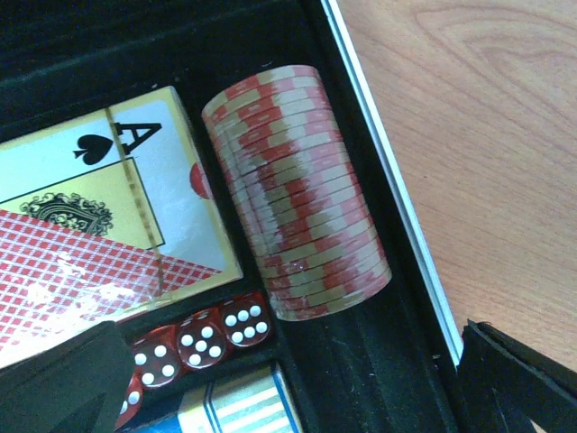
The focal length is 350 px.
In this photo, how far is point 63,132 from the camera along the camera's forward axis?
10.7 cm

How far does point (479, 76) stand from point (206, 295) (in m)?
0.142

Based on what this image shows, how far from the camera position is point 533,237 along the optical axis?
0.150 metres

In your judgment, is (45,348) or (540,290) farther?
(540,290)

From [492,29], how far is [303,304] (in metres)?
0.144

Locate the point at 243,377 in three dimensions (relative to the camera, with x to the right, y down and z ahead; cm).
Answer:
(-1.5, 5.3, 11.5)

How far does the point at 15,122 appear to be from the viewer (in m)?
0.104

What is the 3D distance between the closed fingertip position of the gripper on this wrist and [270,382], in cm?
2.7

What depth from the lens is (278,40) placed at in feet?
0.387

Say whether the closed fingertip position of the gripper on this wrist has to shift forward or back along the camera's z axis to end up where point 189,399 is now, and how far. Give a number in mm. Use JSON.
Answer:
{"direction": "forward", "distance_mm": 19}

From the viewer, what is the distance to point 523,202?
15.0cm

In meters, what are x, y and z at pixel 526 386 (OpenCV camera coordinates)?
(0.046, 0.033, 0.068)

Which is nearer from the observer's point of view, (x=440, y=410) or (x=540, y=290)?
(x=440, y=410)

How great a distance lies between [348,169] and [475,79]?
8.9 cm

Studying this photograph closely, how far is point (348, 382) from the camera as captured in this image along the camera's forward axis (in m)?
0.135

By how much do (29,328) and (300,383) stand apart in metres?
0.087

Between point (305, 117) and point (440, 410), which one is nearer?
point (305, 117)

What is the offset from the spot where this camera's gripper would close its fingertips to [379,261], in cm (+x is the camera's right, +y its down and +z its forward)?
(2.5, -2.1, 0.8)

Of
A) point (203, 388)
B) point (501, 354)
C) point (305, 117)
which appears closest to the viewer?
point (501, 354)

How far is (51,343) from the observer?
0.349 ft

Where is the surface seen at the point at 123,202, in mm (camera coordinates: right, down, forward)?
(-51, -4, 108)

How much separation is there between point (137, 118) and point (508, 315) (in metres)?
0.162

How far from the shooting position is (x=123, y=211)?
108mm

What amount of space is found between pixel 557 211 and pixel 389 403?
0.109 m

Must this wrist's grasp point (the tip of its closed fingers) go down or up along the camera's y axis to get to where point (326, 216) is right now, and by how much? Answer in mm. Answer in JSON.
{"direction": "up", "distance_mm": 34}

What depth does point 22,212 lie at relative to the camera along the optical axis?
0.105 metres

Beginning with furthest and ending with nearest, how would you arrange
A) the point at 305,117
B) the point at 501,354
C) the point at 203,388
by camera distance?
the point at 203,388
the point at 305,117
the point at 501,354
